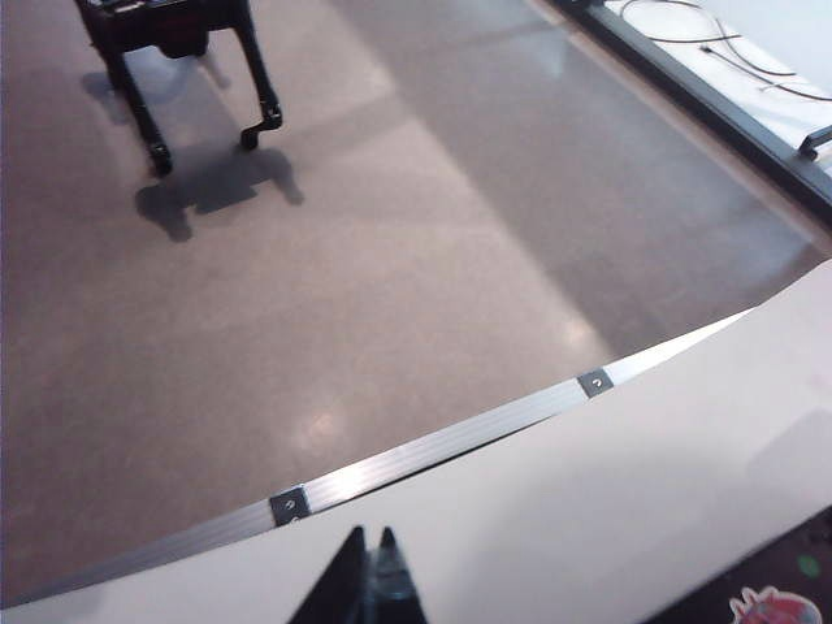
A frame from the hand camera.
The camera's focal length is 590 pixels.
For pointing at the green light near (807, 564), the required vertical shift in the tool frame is down.
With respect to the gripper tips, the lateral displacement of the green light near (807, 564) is 20.2 cm right.
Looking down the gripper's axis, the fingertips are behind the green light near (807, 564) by 13.8 cm.
